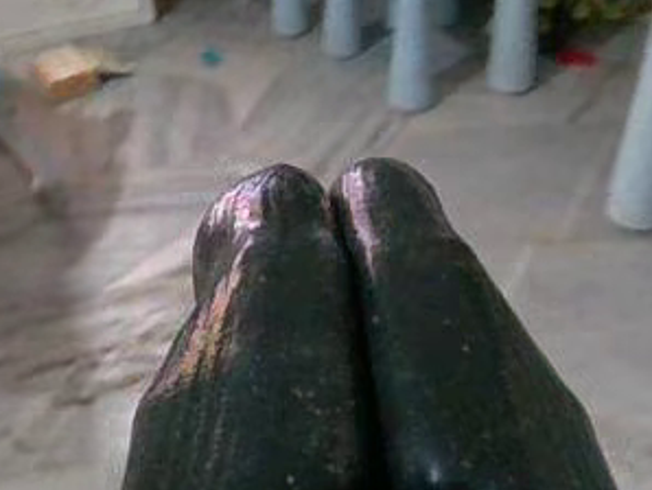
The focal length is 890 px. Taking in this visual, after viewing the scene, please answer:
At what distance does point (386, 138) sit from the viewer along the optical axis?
1.587m

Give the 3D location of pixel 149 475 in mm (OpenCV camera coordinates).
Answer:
(-11, 15, 59)

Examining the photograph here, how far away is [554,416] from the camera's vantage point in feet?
0.215

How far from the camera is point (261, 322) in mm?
68

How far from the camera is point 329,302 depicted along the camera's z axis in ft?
0.237

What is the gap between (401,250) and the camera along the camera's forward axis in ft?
0.258

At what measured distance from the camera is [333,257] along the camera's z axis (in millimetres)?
79

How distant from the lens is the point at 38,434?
3.741ft

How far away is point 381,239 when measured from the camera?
0.081 metres

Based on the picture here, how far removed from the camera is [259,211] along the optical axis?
8.2 cm

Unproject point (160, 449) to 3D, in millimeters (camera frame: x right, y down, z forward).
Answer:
(-11, 13, 60)
